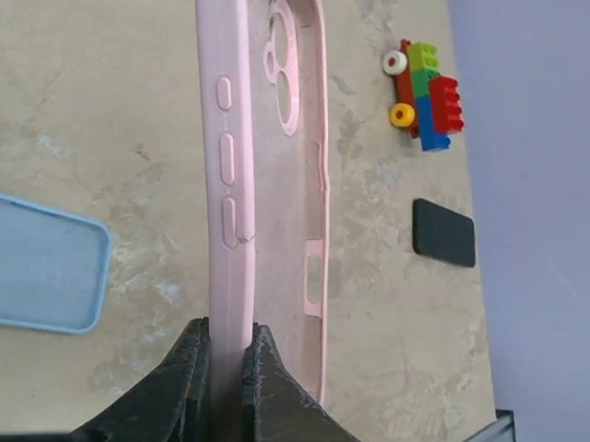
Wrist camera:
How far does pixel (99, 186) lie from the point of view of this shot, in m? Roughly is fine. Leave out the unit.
0.35
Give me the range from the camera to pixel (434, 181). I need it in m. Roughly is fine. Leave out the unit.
0.71
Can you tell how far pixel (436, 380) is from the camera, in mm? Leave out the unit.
648
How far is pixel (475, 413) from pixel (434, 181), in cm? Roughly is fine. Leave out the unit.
32
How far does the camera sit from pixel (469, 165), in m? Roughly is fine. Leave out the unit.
0.79
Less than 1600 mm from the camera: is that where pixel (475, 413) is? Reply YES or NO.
YES.
